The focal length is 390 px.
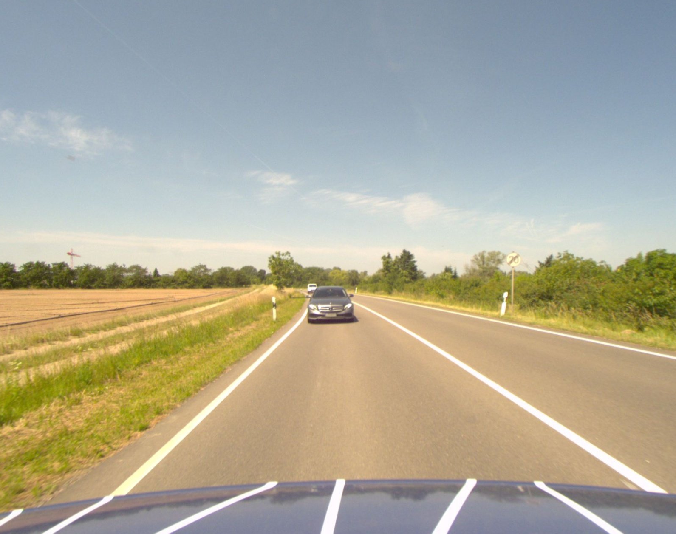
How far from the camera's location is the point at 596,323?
1338 cm

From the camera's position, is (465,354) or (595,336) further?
(595,336)

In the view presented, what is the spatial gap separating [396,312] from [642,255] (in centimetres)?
5529

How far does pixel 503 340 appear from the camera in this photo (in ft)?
34.2

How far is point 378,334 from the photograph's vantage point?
12.5 m

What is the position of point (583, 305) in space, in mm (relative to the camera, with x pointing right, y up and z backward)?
(9552, -1527, -14953)

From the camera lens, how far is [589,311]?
14523 millimetres

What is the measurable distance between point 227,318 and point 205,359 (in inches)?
284

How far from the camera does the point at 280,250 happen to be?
5020 centimetres

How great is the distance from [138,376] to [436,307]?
19279 mm

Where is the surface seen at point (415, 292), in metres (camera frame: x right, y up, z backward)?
(8.16, -2.79, -40.63)

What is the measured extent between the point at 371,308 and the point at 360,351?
50.5ft

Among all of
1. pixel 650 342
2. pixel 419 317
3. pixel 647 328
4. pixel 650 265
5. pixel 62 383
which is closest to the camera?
pixel 62 383

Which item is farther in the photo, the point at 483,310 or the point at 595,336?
the point at 483,310

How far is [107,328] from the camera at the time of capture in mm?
14644

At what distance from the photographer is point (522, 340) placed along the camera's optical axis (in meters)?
10.4

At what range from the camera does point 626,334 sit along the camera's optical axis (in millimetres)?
11879

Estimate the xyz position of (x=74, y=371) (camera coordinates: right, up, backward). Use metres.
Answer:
(-4.59, -1.83, -6.67)

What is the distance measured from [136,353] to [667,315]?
15.7 m

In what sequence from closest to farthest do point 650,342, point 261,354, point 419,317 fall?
point 261,354 → point 650,342 → point 419,317

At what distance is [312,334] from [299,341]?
147 centimetres

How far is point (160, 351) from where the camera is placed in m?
9.32

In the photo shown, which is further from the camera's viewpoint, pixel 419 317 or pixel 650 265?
pixel 650 265
